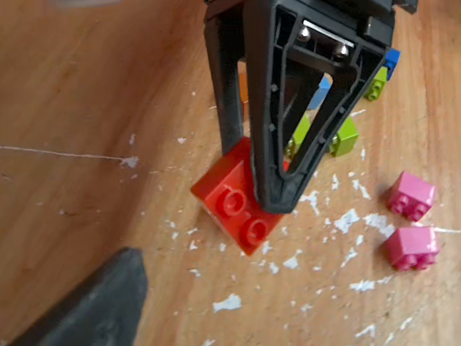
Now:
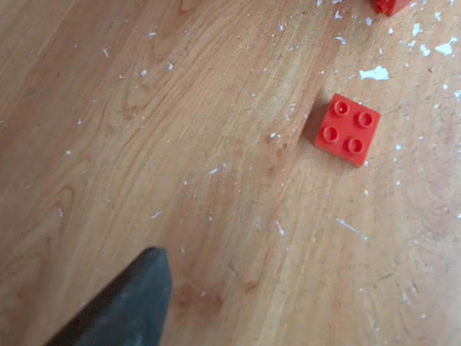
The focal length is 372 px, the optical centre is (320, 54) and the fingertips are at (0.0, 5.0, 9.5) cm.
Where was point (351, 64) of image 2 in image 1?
[205, 298]
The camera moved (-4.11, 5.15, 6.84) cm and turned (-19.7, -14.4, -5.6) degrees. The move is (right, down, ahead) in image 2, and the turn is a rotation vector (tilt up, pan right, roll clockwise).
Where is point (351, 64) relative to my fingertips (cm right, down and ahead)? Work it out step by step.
Match in image 1: (205, 298)
Lens distortion: small, but non-square pixels can throw off triangulation
Estimated depth ≈ 25.8 cm
Right of the camera = (x - centre x) × depth / focal length = (351 - 320) × 25.8 / 372 = 2.2 cm
Down from the camera = (y - centre y) × depth / focal length = (64 - 54) × 25.8 / 372 = 0.7 cm
Offset = (right, down, depth) - fingertips = (2.2, 0.7, 25.8) - (0.0, 5.0, 9.5) = (2.2, -4.3, 16.3) cm
Is that point where the fingertips would close? no
